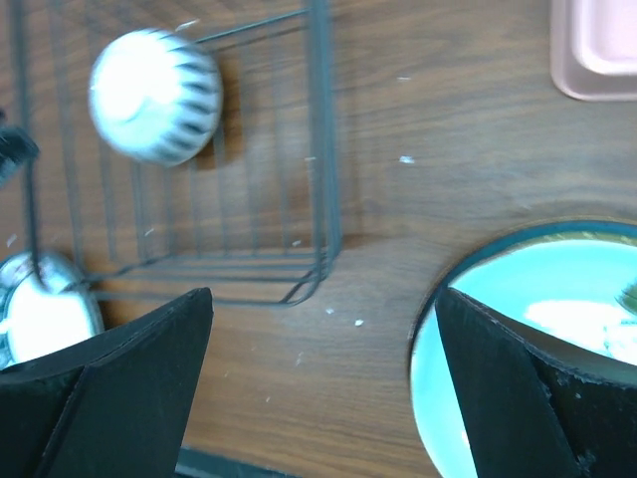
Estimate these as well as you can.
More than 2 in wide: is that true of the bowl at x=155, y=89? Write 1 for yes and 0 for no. 1
